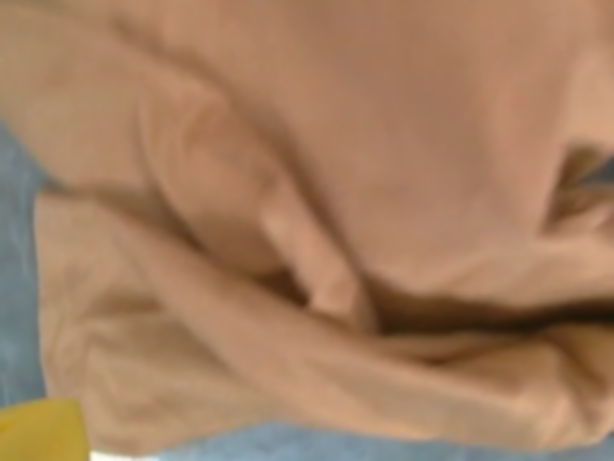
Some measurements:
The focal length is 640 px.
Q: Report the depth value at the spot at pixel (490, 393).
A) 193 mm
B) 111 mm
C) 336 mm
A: A
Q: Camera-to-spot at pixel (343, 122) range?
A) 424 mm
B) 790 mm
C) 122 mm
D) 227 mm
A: D
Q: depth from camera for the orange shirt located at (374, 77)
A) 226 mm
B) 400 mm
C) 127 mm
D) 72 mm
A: A
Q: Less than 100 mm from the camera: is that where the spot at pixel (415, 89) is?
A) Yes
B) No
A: B
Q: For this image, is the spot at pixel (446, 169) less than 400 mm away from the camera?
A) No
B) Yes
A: B
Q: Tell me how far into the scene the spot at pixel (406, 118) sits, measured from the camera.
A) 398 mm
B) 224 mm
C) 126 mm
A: B
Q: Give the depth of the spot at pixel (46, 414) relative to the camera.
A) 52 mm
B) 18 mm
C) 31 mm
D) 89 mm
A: D
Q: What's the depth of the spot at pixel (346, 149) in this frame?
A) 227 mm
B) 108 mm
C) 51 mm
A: A
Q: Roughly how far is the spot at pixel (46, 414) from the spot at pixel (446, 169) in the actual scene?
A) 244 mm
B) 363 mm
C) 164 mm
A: C
